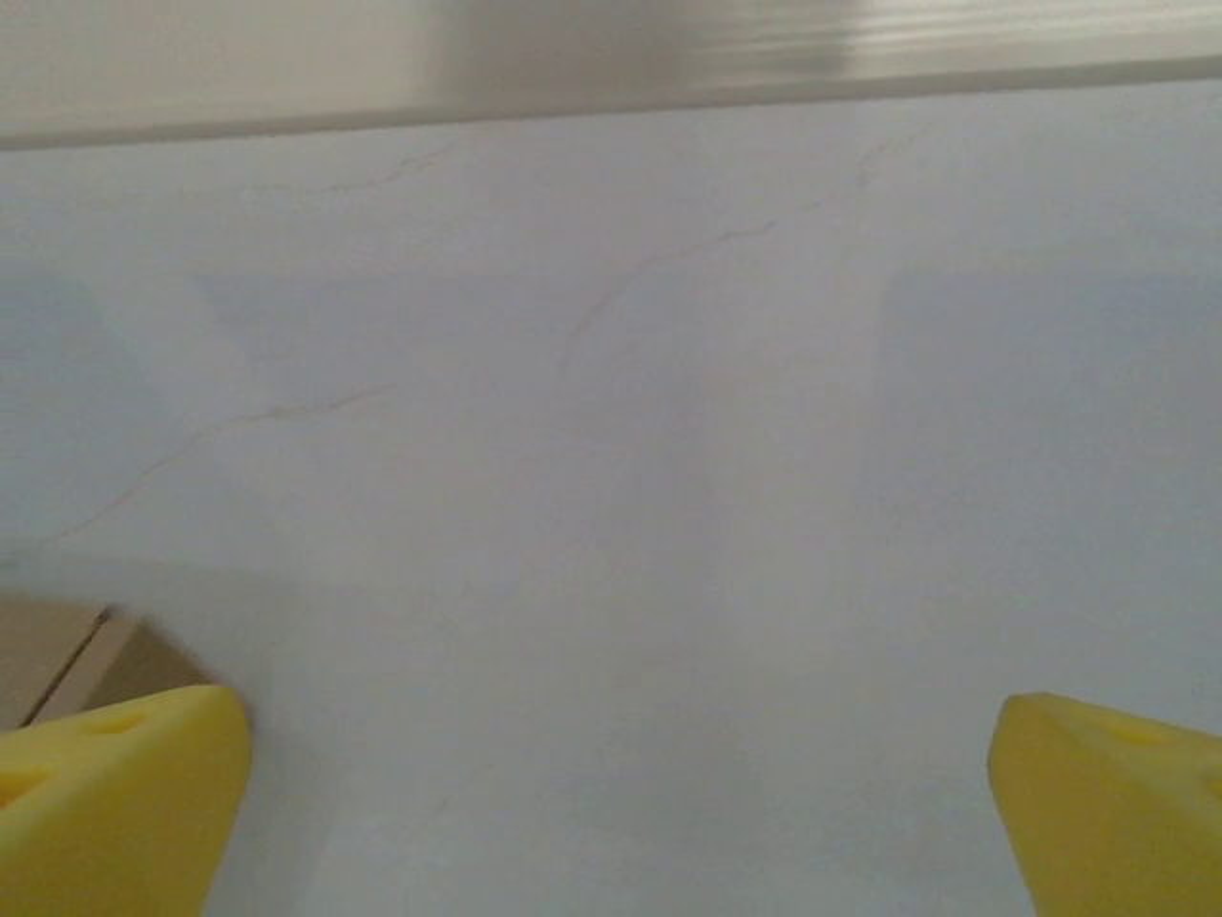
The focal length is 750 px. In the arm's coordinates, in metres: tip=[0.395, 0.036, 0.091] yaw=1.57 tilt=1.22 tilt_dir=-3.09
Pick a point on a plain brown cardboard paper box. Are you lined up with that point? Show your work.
Plain brown cardboard paper box: pixel (69, 658)
Spot straight below the gripper: (669, 886)
Gap right in the picture ≈ -0.114 m
Gap up in the picture ≈ 0.032 m
Picture right, in the arm's axes = (cos(yaw), sin(yaw)) = (cos(1.57), sin(1.57)) = (0.001, 1.000)
Picture up, in the arm's axes = (-sin(yaw), cos(yaw)) = (-1.000, 0.001)
Move = gap right × picture right + gap up × picture up = -0.114 × (0.001, 1.000) + 0.032 × (-1.000, 0.001) = (-0.032, -0.114) m
New position = tip + move = (0.395, 0.036) + (-0.032, -0.114) = (0.363, -0.078) m
Length of the move = √((-0.032)² + (-0.114)²) = 0.118 m
Lined up (within 0.02 m)? 0.118 ≥ 0.02, so no
